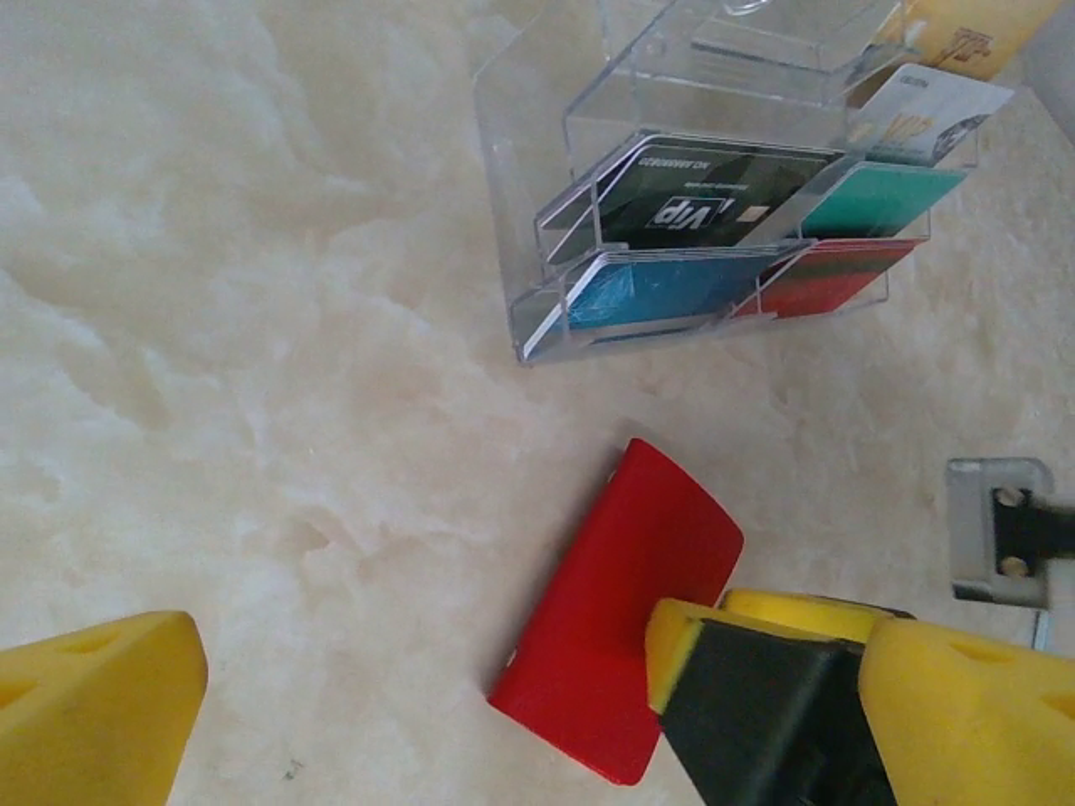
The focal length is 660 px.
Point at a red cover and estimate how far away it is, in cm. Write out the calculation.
Position in the image: (655, 538)
Opposite edges: (559, 748), (696, 486)
Size in pixels = sqrt((696 - 559)^2 + (748 - 486)^2) = 296 px
Real size ≈ 10.7 cm
Distance = focal length * real size / size in pixels = 660 * 10.7 / 296 = 23.9 cm
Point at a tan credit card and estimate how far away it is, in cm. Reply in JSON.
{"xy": [968, 37], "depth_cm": 23.2}
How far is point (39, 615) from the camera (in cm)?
15.8
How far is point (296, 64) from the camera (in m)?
0.20
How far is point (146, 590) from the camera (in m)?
0.17
